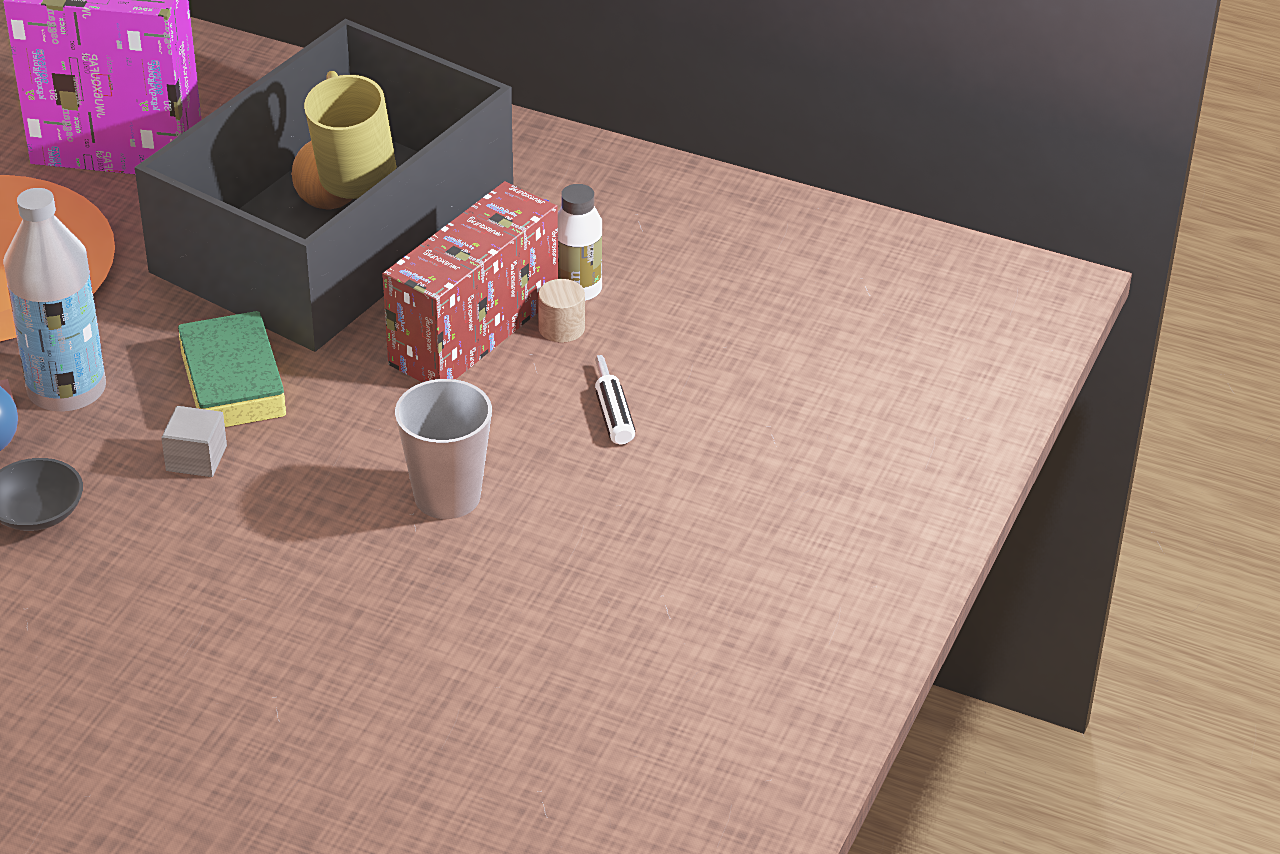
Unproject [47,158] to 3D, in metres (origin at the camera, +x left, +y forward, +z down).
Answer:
(0.576, 2.640, -0.261)

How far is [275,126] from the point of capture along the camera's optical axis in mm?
2591

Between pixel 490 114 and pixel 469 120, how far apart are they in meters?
0.034

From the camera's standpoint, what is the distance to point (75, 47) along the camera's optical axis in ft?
8.356

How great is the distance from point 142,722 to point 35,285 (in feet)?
1.346

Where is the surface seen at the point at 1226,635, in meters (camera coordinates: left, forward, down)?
(-0.706, 3.268, 0.251)

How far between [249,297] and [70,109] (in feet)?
0.997

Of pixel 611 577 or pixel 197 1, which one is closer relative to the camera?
pixel 611 577

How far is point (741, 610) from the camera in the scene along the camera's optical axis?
7.230ft

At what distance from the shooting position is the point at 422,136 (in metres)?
2.651

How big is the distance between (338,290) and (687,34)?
536mm

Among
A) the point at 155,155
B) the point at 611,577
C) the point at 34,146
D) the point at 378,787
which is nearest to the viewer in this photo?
the point at 378,787

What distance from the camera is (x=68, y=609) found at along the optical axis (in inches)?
86.37

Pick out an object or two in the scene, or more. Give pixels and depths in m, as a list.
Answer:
- screwdriver (613,405): 2.358 m
- bottle (580,239): 2.453 m

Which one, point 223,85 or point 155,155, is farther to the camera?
point 223,85

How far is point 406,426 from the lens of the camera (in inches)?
88.96

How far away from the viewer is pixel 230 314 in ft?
8.133

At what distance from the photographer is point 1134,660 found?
127.36 inches
